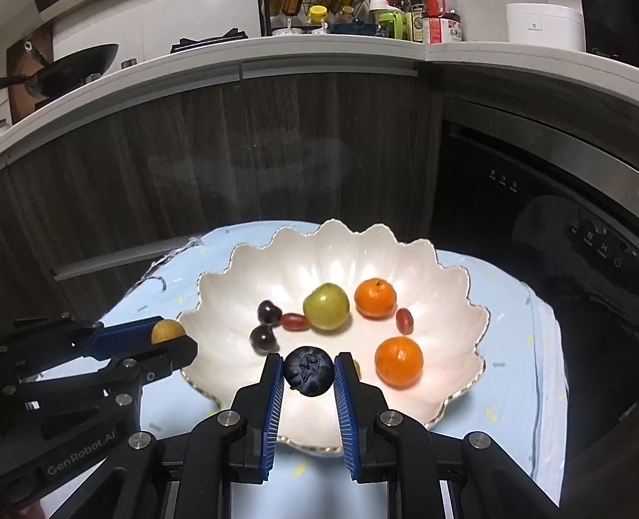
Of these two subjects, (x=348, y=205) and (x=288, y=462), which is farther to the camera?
(x=348, y=205)

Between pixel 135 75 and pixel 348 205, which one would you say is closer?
pixel 135 75

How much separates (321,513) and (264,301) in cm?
22.1

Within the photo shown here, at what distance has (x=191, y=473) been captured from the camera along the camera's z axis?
51 mm

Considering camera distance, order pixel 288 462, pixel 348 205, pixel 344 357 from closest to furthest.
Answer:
pixel 344 357
pixel 288 462
pixel 348 205

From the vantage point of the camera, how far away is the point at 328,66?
1.594 ft

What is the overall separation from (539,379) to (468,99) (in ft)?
1.570

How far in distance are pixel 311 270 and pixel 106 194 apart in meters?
0.488

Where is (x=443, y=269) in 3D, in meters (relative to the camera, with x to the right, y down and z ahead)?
(0.134, 0.009, 0.303)

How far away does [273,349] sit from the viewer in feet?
0.939

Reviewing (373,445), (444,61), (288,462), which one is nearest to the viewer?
(373,445)

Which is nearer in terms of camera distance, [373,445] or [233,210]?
[373,445]

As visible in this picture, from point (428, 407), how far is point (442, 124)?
0.565 m

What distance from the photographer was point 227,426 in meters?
0.071

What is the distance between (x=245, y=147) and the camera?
0.543m

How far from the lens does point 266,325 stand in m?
0.294

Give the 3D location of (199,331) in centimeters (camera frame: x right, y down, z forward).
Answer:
(-11.4, 6.7, 26.1)

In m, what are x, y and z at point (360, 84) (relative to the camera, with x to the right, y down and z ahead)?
(0.083, -0.349, 0.518)

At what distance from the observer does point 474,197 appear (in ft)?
1.674

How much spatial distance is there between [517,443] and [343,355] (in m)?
0.215

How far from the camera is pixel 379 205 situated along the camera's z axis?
2.246ft

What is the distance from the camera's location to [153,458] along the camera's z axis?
5.6 centimetres

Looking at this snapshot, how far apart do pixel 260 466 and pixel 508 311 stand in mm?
351
